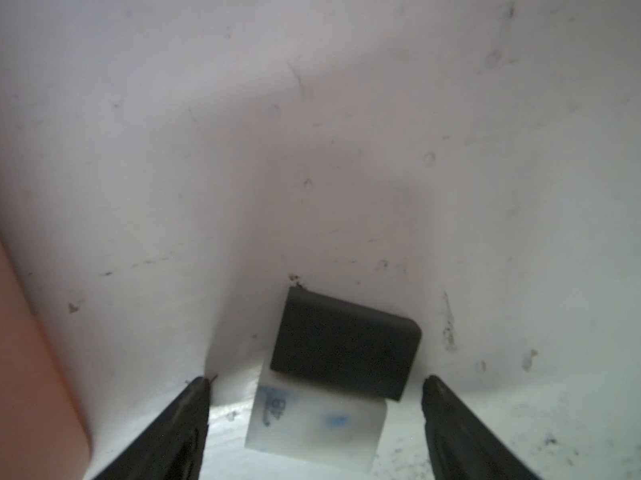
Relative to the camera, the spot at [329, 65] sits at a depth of 8.1 centimeters.
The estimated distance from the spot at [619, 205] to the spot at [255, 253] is 12.2 centimeters.
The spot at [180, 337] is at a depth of 9.3 centimeters.
